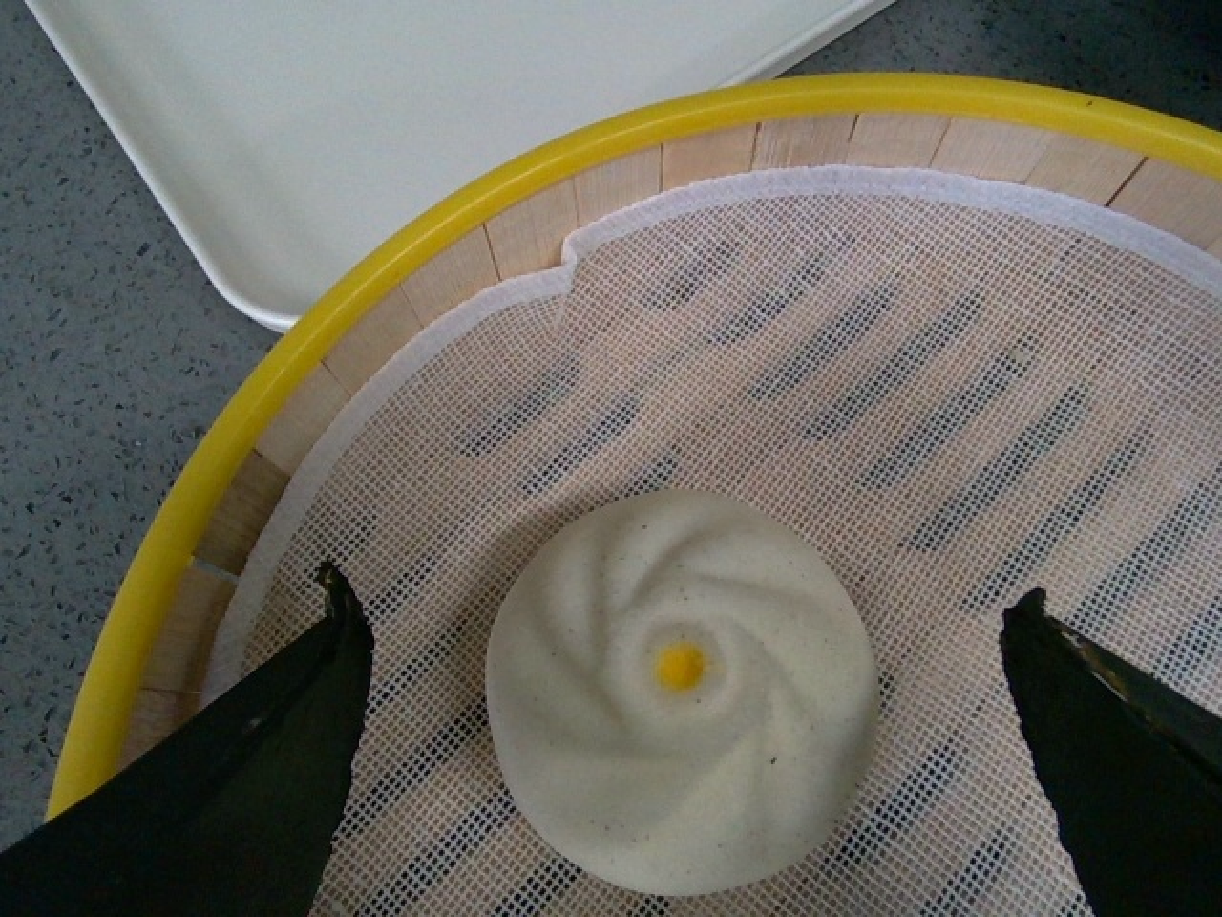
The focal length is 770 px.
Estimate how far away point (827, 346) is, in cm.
14.6
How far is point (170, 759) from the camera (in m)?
0.069
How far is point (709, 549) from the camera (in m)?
0.104
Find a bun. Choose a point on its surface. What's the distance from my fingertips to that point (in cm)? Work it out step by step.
Where the fingertips would meet: pixel (676, 630), depth: about 10.2 cm
Bun: pixel (678, 717), depth: about 9.3 cm
Ahead = object depth - fingertip depth = 9.3 - 10.2 = -0.9 cm
Right of the fingertips: about 0.0 cm
Down from the fingertips: about 0.9 cm
Straight-line distance = sqrt(ahead^2 + right^2 + down^2) = sqrt((-0.9)^2 + 0.0^2 + 0.9^2) = 1.3 cm
